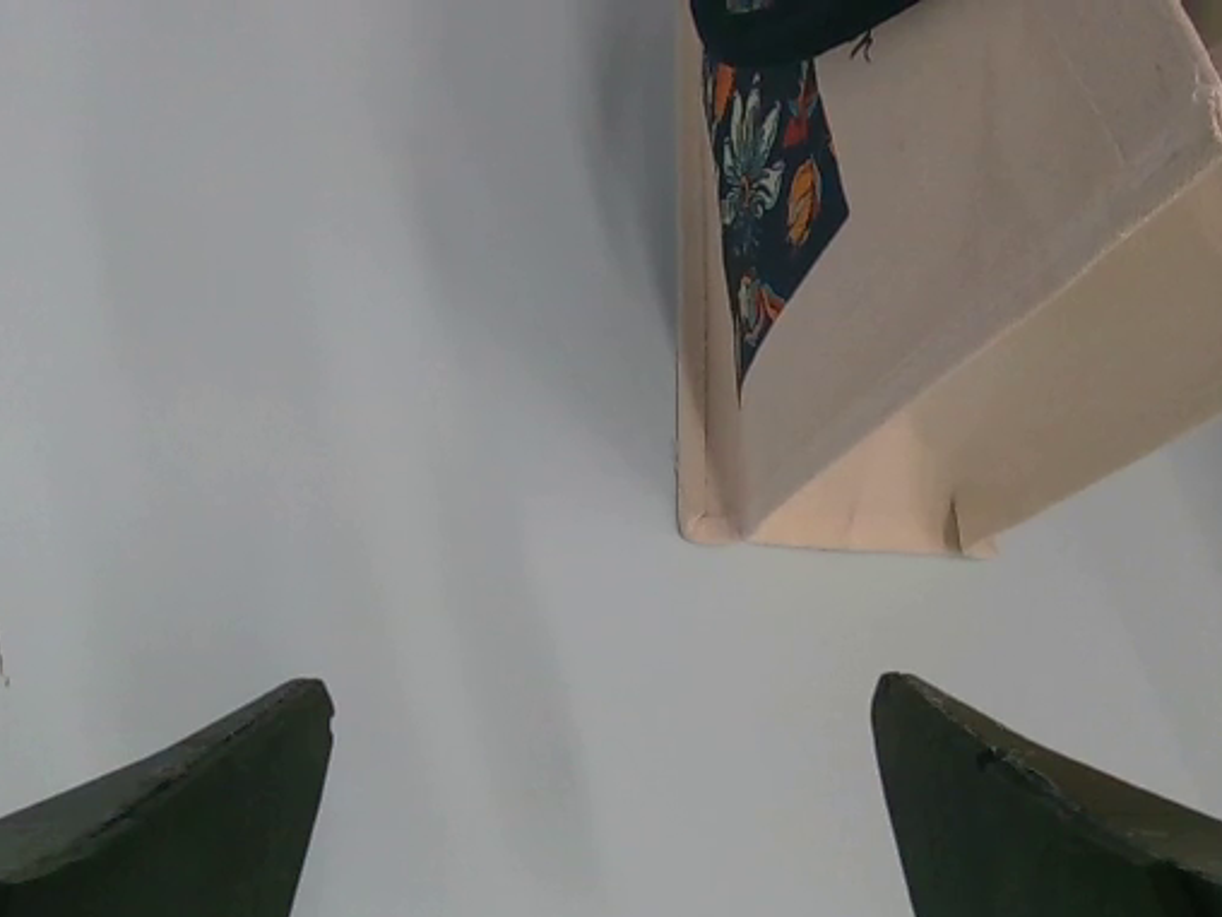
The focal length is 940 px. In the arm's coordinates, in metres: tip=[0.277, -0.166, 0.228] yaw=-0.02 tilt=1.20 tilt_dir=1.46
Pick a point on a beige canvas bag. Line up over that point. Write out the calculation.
Beige canvas bag: at (1100, 234)
Going straight down, the gripper lands at: (479, 805)
Gap right in the picture ≈ 0.108 m
Gap up in the picture ≈ 0.101 m
Picture right, in the arm's axes = (cos(yaw), sin(yaw)) = (cos(-0.02), sin(-0.02)) = (1.000, -0.020)
Picture up, in the arm's axes = (-sin(yaw), cos(yaw)) = (0.020, 1.000)
Move = gap right × picture right + gap up × picture up = 0.108 × (1.000, -0.020) + 0.101 × (0.020, 1.000) = (0.110, 0.099) m
New position = tip + move = (0.277, -0.166) + (0.110, 0.099) = (0.387, -0.067) m
Distance to move = √(0.110² + 0.099²) = 0.148 m
Already lined up (within 0.02 m)? 0.148 ≥ 0.02, so no
